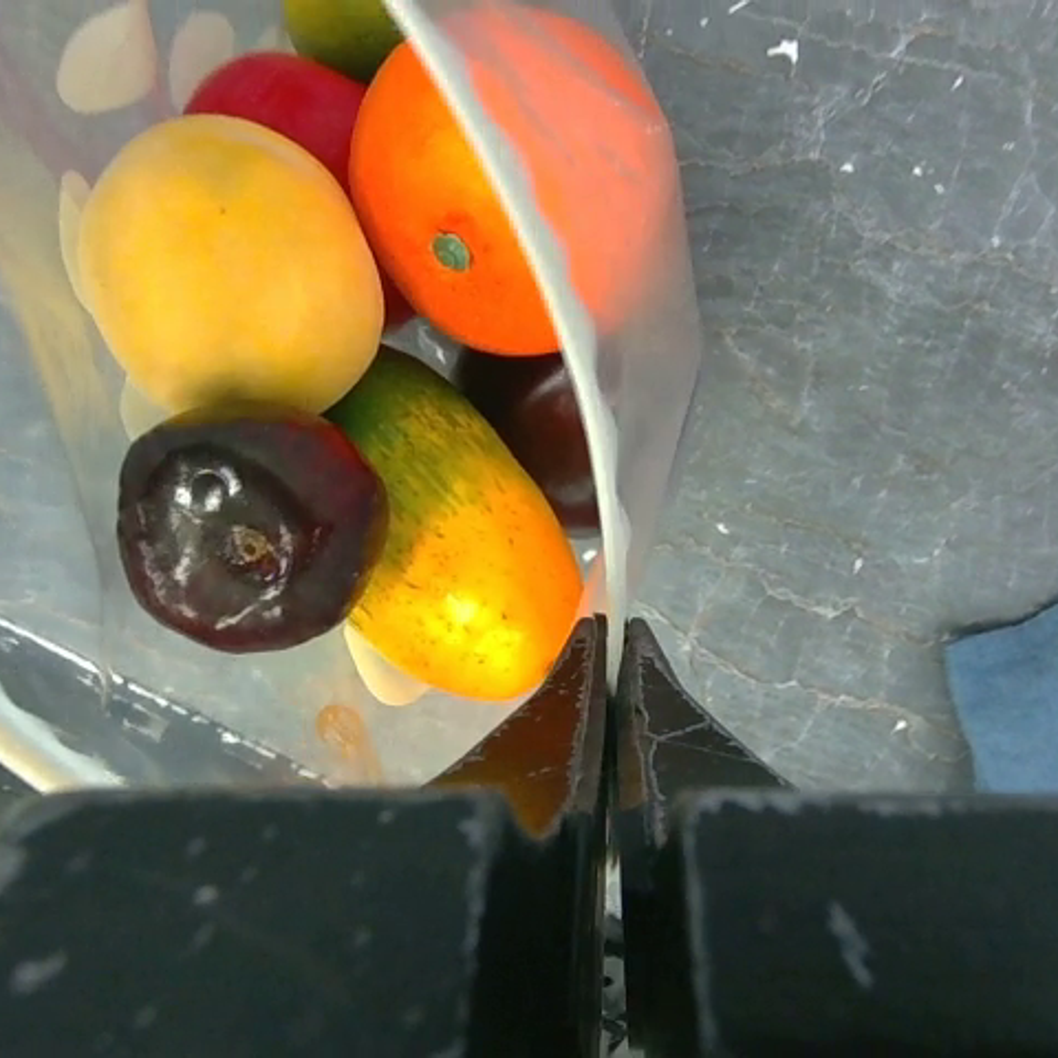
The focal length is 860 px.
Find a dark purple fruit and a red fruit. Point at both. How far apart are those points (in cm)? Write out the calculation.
Dark purple fruit: at (254, 512), depth ≈ 14.8 cm
Red fruit: at (298, 98), depth ≈ 20.5 cm
Gap in the image plane ≈ 10.2 cm
Depth gap = 20.5 − 14.8 = 5.7 cm
Straight-line distance = √(gap in the image plane² + depth gap²) = √(10.2² + 5.7²) = 11.7 cm
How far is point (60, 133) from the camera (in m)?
0.31
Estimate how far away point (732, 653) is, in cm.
37.0
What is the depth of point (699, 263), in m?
0.33
